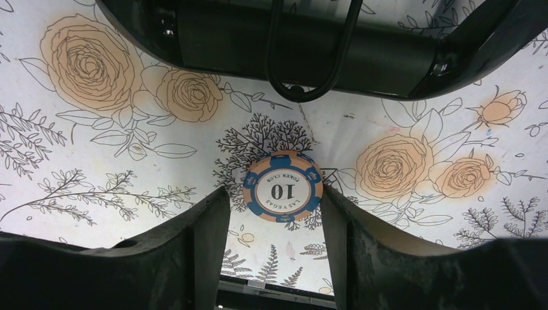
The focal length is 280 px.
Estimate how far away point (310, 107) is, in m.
0.128
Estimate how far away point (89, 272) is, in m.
0.044
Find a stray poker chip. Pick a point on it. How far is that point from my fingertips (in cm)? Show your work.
Where the fingertips would meet: pixel (275, 192), depth ≈ 14.9 cm
Stray poker chip: pixel (282, 182), depth ≈ 13.6 cm
Forward = object depth - fingertip depth = 13.6 - 14.9 = -1.3 cm
Right of the fingertips ≈ 0.4 cm
Down from the fingertips ≈ -0.6 cm
Total distance = sqrt(forward^2 + right^2 + down^2) = sqrt((-1.3)^2 + 0.4^2 + (-0.6)^2) = 1.5 cm
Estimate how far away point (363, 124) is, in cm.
13.2
